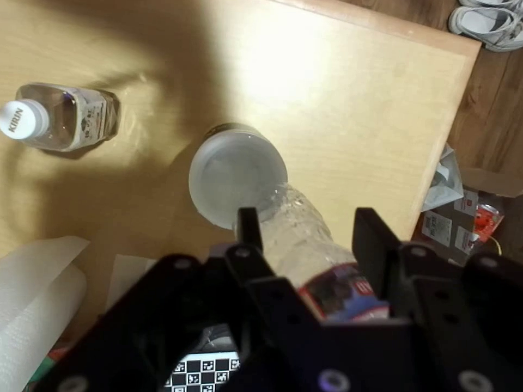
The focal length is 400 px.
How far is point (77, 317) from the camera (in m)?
0.58
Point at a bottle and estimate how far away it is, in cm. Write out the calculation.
Location: (59, 118)
Edges: (53, 150), (62, 86)
Size in pixels = sqrt((62 - 53)^2 + (150 - 86)^2) = 65 px
True size ≈ 5.7 cm
Depth = focal length * true size / size in pixels = 400 * 5.7 / 65 = 35.1 cm
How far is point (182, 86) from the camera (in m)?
0.52
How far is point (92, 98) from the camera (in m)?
0.39
